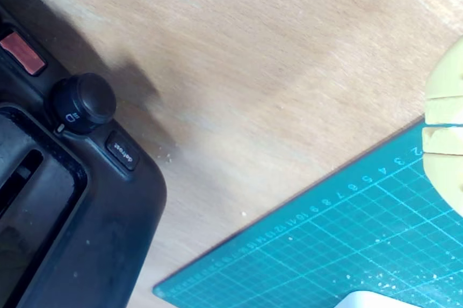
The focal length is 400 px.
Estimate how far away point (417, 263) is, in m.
0.373
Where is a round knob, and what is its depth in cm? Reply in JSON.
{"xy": [84, 101], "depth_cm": 25.6}
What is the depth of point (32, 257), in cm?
21.5
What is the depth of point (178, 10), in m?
0.274
